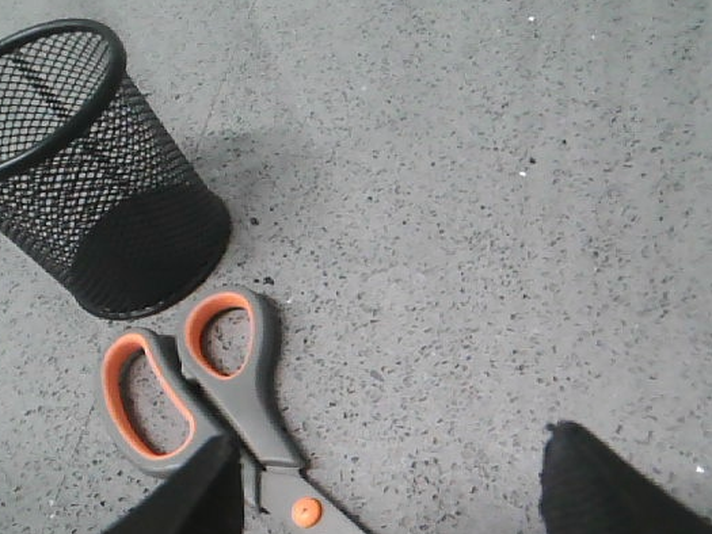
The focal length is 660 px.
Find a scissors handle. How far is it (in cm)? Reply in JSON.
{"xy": [162, 353], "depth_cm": 27.5}
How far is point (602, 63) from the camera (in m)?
0.324
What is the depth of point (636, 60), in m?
0.319
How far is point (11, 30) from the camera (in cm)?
49.7
